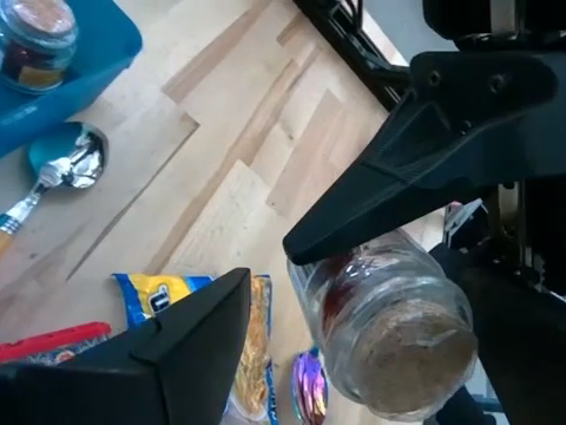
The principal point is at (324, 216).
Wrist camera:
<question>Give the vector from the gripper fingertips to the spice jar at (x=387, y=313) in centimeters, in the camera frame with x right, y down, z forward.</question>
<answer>0.4, 0.2, -2.6</answer>
